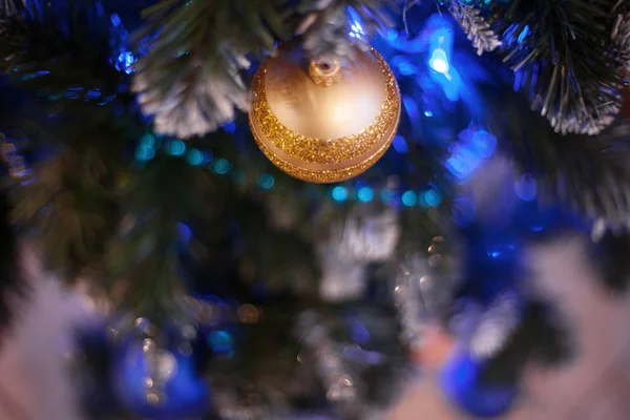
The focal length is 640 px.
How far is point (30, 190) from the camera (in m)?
0.363
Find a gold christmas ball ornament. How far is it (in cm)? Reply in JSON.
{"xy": [324, 112], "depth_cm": 29.3}
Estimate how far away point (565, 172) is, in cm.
36.8
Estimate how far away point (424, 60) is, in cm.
38.2
